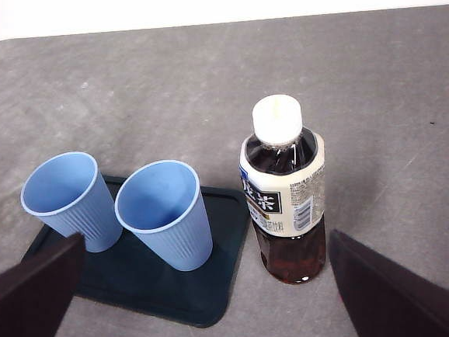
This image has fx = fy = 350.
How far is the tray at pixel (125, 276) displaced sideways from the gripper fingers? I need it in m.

0.092 m left to line up with the tray at pixel (125, 276).

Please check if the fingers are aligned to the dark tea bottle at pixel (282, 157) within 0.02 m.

No

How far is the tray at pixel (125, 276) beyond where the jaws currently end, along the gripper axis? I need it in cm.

21.7 cm forward.

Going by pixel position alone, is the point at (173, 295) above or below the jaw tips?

In the camera image, the point at (173, 295) is below the jaw tips.

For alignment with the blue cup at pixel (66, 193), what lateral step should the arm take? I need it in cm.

It's 16.5 cm left.

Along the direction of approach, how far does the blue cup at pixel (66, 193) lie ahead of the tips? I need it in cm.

The blue cup at pixel (66, 193): 26.7 cm.

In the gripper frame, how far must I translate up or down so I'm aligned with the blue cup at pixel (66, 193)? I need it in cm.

In the gripper frame, the vertical correction needed to align with the blue cup at pixel (66, 193) is 11.7 cm down.

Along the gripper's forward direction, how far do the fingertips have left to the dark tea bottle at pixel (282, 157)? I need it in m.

0.111 m or so.

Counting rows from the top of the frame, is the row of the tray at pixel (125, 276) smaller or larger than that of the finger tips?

The row number is larger for the tray at pixel (125, 276).

